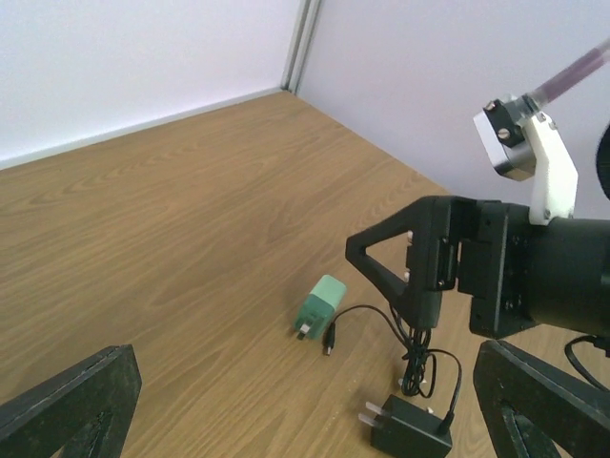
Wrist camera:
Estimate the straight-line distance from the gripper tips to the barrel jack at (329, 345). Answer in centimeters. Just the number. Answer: 24.8
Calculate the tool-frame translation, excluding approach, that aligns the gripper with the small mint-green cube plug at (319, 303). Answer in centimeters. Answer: right 1.3 and down 11.9
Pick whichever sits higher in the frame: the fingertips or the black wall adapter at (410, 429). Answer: the fingertips
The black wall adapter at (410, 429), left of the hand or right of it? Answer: right
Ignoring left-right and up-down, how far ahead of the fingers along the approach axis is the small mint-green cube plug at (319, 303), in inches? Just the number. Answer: 7.5
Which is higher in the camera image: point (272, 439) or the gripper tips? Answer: the gripper tips
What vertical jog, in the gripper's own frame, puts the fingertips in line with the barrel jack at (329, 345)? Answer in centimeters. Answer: down 16.2
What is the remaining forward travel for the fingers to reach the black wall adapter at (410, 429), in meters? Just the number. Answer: 0.109
